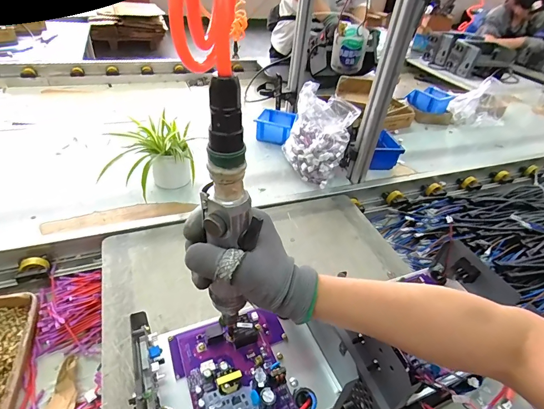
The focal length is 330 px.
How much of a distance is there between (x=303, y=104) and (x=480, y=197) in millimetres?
589

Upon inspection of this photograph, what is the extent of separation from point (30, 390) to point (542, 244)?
115.3 cm

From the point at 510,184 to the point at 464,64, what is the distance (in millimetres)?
1019

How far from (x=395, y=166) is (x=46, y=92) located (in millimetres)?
1382

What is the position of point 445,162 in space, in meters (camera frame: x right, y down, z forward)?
(0.698, -0.167, 1.315)

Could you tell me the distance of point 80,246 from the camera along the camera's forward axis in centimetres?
69.0

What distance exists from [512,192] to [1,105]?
5.897ft

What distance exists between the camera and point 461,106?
125.9cm

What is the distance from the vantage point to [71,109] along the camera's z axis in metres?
1.256

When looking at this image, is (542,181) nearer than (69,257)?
No

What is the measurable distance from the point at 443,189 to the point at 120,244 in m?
0.871

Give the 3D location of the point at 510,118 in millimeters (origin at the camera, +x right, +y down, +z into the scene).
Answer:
(954, -342, 1310)

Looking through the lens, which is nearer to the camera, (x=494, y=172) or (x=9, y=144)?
(x=9, y=144)

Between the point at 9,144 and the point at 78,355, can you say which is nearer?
the point at 78,355

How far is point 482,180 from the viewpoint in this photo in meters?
1.037

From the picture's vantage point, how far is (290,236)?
737 mm

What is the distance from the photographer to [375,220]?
2.995 ft

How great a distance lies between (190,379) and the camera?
35.7 centimetres

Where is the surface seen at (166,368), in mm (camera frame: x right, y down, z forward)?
(-120, 188, 376)

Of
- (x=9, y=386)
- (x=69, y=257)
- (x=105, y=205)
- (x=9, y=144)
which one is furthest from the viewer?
(x=9, y=144)

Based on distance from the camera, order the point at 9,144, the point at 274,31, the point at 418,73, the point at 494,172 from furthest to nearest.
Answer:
the point at 418,73 > the point at 274,31 > the point at 494,172 > the point at 9,144

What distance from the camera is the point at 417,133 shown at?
49.49 inches

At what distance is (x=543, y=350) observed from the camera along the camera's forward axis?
25.3 centimetres
